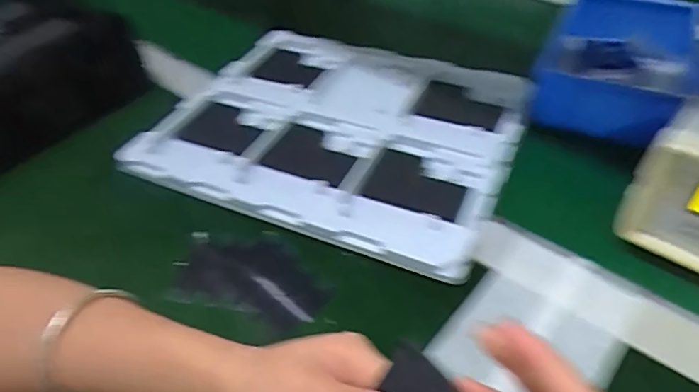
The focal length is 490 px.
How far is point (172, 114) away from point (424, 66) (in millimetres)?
279

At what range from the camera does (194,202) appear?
43.4 cm

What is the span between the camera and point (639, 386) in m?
0.293

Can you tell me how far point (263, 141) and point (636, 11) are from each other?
0.433 metres

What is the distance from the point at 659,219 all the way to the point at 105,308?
0.364 m

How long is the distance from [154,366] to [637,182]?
12.73 inches

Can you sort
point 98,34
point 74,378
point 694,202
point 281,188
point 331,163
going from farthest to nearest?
point 98,34 → point 331,163 → point 281,188 → point 694,202 → point 74,378

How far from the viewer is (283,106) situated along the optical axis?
511mm

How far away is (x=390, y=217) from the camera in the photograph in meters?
0.392

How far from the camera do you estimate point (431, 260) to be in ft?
1.180

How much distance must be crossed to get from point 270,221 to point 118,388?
0.568 ft

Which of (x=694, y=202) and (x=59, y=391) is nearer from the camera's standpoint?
(x=59, y=391)

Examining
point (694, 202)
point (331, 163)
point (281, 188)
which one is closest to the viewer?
point (694, 202)

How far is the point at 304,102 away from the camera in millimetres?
515

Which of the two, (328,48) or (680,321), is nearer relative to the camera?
(680,321)

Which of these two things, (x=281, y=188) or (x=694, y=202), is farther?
(x=281, y=188)

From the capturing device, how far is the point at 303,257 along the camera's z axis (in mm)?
384

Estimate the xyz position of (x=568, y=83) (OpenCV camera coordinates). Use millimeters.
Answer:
(208, -107, 468)

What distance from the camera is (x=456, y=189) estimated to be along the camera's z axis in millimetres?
429

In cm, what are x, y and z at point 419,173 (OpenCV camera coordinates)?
(6.3, -2.0, 44.3)

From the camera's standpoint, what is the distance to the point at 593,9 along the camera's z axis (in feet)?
1.780

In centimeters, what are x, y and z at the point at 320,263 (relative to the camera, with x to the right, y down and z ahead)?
(-2.2, 5.2, 37.6)
